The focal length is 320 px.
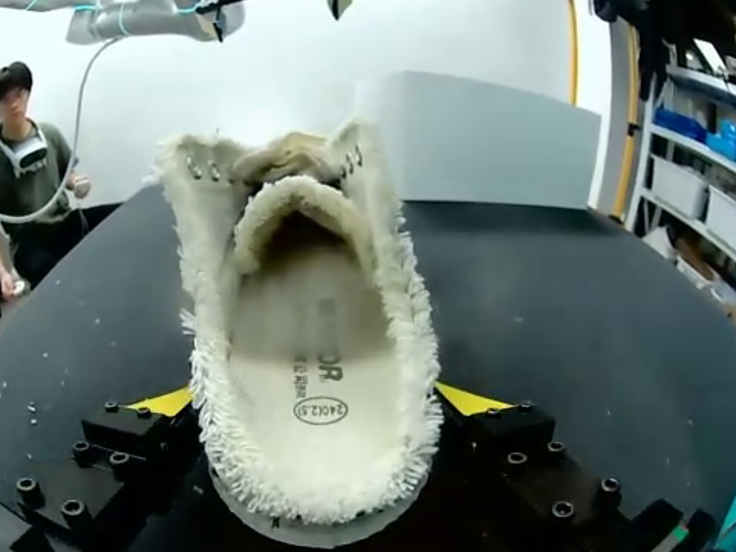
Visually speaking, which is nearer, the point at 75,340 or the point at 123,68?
the point at 75,340

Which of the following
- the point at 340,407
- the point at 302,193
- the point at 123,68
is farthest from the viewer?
the point at 123,68

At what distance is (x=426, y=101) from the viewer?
0.29 meters

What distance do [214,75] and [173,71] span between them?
0.21m

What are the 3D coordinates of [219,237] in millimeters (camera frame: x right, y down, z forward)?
(-56, -15, 112)

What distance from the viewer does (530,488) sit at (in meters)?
0.05

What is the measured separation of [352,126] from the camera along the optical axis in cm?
12.8

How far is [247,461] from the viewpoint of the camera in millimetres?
62

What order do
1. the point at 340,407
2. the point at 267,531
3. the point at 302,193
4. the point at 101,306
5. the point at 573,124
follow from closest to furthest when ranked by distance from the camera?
the point at 267,531 < the point at 340,407 < the point at 302,193 < the point at 101,306 < the point at 573,124

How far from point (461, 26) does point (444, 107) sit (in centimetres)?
150.0

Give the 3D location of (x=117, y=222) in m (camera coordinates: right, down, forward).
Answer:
(-0.292, -0.065, 0.293)

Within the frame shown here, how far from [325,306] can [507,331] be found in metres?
0.10

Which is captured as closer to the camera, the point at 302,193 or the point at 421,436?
the point at 421,436

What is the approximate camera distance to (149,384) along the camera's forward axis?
0.12 m

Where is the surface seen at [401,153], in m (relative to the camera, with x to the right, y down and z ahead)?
(0.039, -0.131, 0.331)

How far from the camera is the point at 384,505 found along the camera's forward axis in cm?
6.2

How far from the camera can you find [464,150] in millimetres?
321

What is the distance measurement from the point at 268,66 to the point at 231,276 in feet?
4.86

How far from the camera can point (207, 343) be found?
0.08 metres

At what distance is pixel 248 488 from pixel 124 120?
5.683 feet

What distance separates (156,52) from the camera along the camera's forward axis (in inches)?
38.54

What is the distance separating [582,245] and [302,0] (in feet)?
4.97

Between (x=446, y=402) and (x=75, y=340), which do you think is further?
(x=75, y=340)
